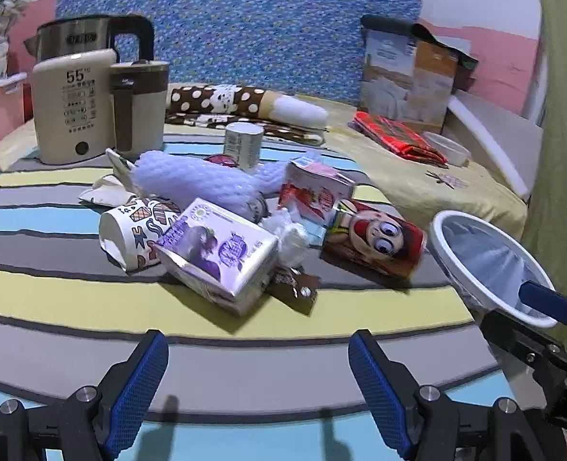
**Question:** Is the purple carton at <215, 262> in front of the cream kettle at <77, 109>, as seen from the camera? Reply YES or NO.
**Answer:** YES

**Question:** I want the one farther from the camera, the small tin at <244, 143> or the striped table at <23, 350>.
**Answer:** My answer is the small tin.

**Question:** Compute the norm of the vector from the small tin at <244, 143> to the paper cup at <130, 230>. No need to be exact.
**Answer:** About 20 cm.

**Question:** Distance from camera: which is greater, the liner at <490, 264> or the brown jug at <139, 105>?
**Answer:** It's the liner.

